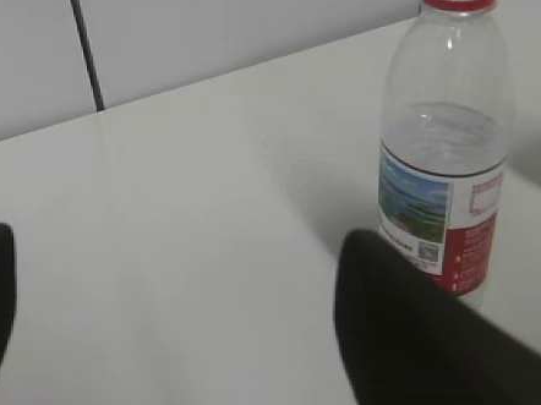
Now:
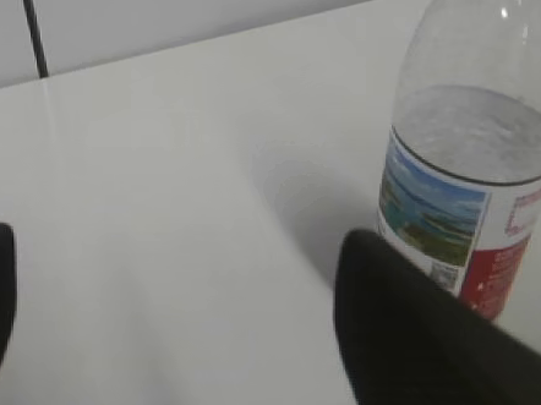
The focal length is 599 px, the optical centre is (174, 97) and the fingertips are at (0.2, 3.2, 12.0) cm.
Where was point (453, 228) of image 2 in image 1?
[430, 212]
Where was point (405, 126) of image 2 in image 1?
[389, 137]
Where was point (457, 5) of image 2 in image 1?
[419, 44]
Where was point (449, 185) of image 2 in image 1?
[423, 180]
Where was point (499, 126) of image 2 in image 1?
[456, 131]
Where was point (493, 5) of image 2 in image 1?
[442, 45]
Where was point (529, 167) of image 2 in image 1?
[480, 161]
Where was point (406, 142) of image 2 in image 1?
[390, 149]
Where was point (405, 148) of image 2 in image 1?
[390, 154]
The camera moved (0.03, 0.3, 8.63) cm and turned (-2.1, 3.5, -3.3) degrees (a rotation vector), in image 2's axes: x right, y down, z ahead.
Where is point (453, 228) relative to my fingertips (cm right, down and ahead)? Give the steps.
Match in image 1: (430, 212)
Lens distortion: small
With the camera's turn undone = (430, 212) rotated by (2.1, -3.5, 3.3) degrees = (380, 200)
Disparity in x = 380 − 453 = -73 px
Pixels from centre = 380 − 174 = 206 px
Depth = (focal length × move right − pixels from centre × move ahead) ÷ disparity = (599 × 0.03 − 206 × 8.63) ÷ (-73) = (17.97 − 1777.78) ÷ (-73) = -1759.81 ÷ (-73) = 24.1 cm
Right of the camera = (x − centre x) × depth ÷ focal length = (453 − 174) × 24.1 ÷ 599 = 11.2 cm
Down from the camera = (y − centre y) × depth ÷ focal length = (228 − 97) × 24.1 ÷ 599 = 5.3 cm
Offset = (right, down, depth) − fingertips = (11.2, 5.3, 24.1) − (0.2, 3.2, 12.0) = (11.0, 2.1, 12.1) cm
Between the fingers? no
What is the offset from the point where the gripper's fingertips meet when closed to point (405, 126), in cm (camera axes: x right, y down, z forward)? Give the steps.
Match in image 1: (389, 137)
Lens distortion: small
With the camera's turn undone = (389, 137) rotated by (2.1, -3.5, 3.3) degrees = (346, 125)
Disparity in x = 346 − 405 = -59 px
Pixels from centre = 346 − 174 = 172 px
Depth = (focal length × move right − pixels from centre × move ahead) ÷ disparity = (599 × 0.03 − 172 × 8.63) ÷ (-59) = (17.97 − 1484.36) ÷ (-59) = -1466.39 ÷ (-59) = 24.9 cm
Right of the camera = (x − centre x) × depth ÷ focal length = (405 − 174) × 24.9 ÷ 599 = 9.6 cm
Down from the camera = (y − centre y) × depth ÷ focal length = (126 − 97) × 24.9 ÷ 599 = 1.2 cm
Offset = (right, down, depth) − fingertips = (9.6, 1.2, 24.9) − (0.2, 3.2, 12.0) = (9.4, -2.0, 12.9) cm
Between the fingers? no
